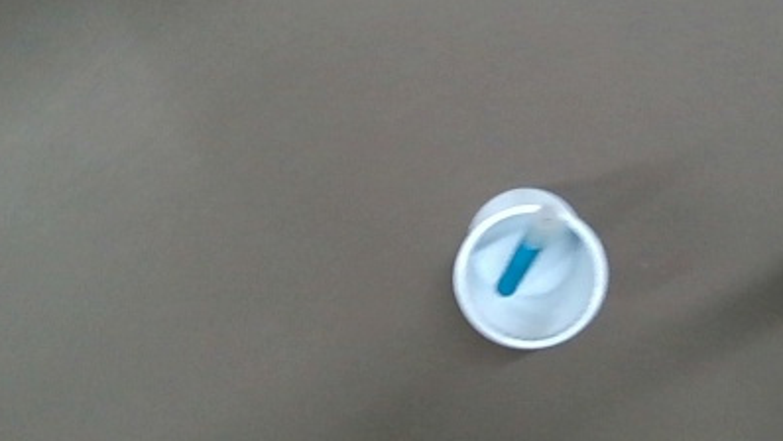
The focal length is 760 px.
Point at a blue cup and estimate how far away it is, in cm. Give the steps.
Position in the image: (575, 310)
Endpoints: (474, 219), (583, 329)
Size in the image = √((583 - 474)² + (329 - 219)²) = 155 px
Real size ≈ 9.7 cm
Distance = focal length × real size / size in the image = 760 × 9.7 / 155 = 47.6 cm
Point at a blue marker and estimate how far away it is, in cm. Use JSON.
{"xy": [518, 268], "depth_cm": 53.4}
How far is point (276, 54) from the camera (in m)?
0.53
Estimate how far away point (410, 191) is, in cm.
55.0
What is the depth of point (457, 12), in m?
0.53
